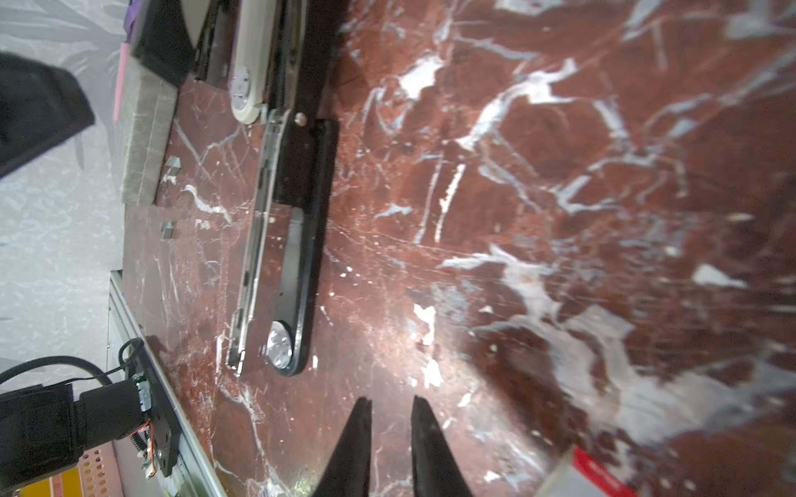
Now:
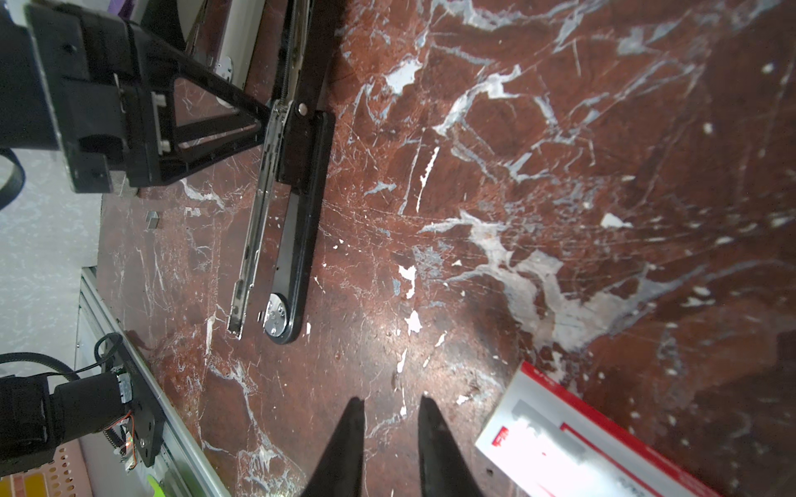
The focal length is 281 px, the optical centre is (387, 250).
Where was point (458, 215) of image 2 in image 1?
[488, 250]
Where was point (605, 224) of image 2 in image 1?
[700, 279]
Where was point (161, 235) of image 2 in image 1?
[175, 246]
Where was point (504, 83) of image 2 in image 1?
[551, 84]
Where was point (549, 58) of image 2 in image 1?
[617, 48]
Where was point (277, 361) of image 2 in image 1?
[284, 392]
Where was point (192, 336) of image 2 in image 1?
[204, 353]
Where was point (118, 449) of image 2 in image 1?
[142, 452]
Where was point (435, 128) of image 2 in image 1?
[460, 141]
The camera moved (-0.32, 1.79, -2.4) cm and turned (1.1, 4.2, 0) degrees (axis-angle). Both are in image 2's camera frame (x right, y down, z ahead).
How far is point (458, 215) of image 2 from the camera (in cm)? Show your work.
In image 1: (488, 250)
Lens distortion: small
Without the rotation = (488, 250) rotated by (-1.1, -4.2, 0) degrees = (465, 255)
Parallax in y = 255 - 215 = 40 px
Pixels from centre = 255 - 250 = 5 px
Depth = (focal length * move down - pixels from centre * move ahead) / parallax = (281 * 1.79 - 5 * (-2.4)) / 40 = (502.99 - (-12)) / 40 = 514.99 / 40 = 12.9 cm
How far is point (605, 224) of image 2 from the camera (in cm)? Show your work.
In image 1: (700, 279)
Lens distortion: small
Without the rotation = (700, 279) rotated by (-1.1, -4.2, 0) degrees = (658, 282)
Parallax in y = 282 - 224 = 58 px
Pixels from centre = 282 - 250 = 32 px
Depth = (focal length * move down - pixels from centre * move ahead) / parallax = (281 * 1.79 - 32 * (-2.4)) / 58 = (502.99 - (-76.8)) / 58 = 579.79 / 58 = 10.0 cm
